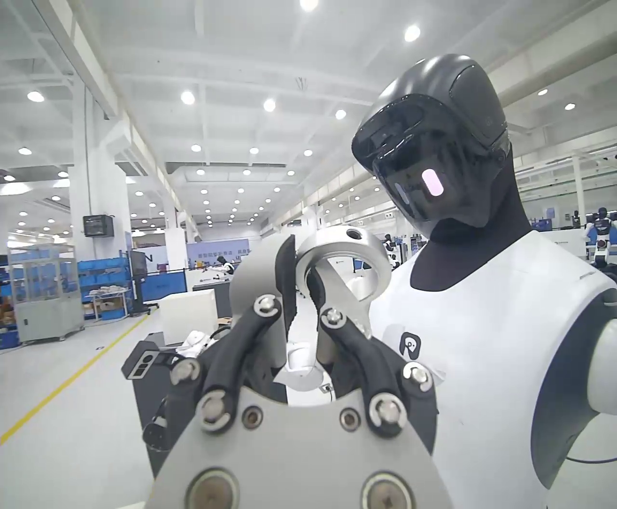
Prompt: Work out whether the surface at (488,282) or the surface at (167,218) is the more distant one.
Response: The surface at (167,218) sits farther back.

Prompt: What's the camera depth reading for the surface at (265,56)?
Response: Around 432 centimetres.

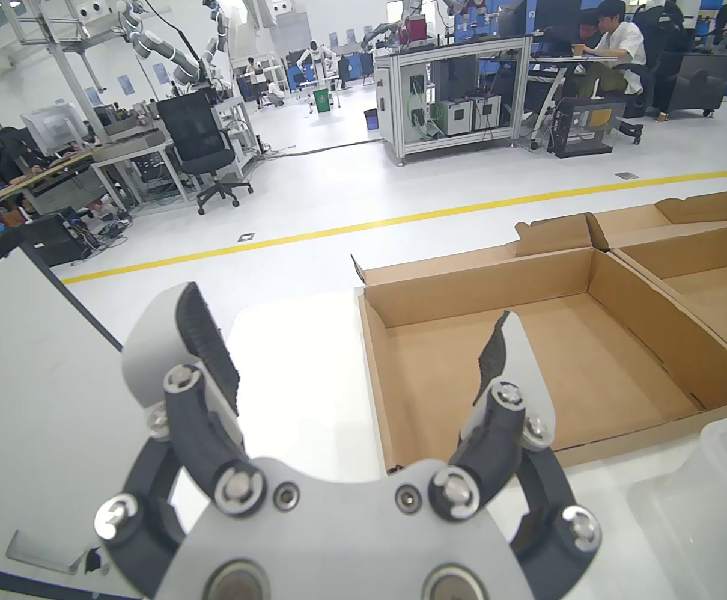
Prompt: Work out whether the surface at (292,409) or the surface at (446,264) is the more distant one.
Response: The surface at (446,264) sits farther back.

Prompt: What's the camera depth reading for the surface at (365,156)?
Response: Around 333 centimetres.

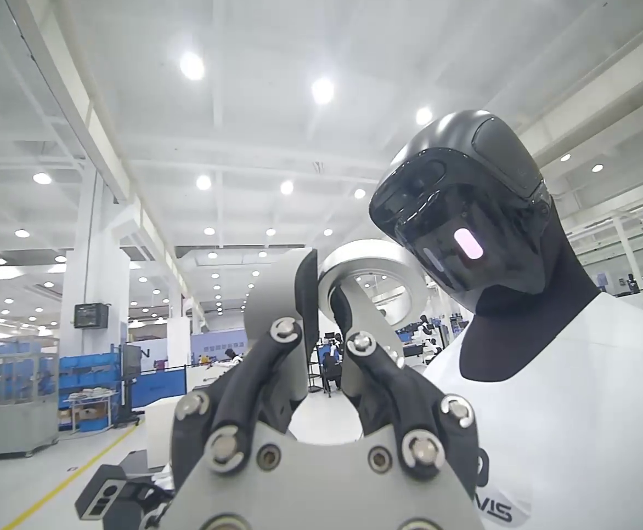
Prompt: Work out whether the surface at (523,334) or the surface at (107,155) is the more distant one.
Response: The surface at (107,155) sits farther back.

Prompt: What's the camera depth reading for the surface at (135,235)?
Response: Around 647 centimetres.

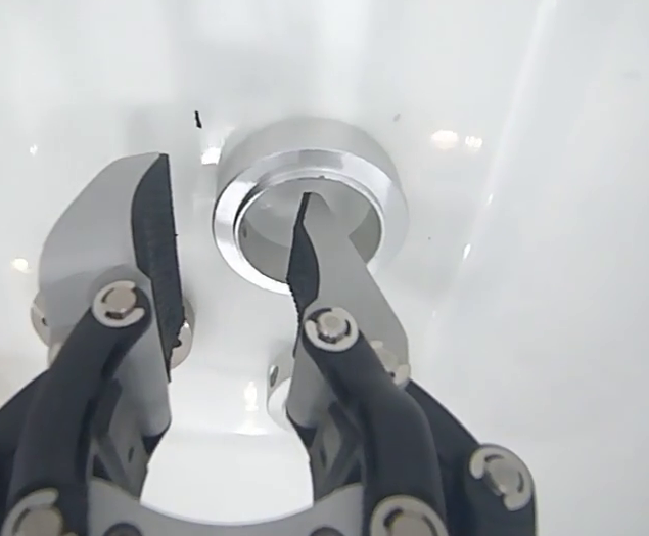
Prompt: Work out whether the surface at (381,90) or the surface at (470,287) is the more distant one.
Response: The surface at (470,287) sits farther back.

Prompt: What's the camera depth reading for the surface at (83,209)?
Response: Around 10 centimetres.

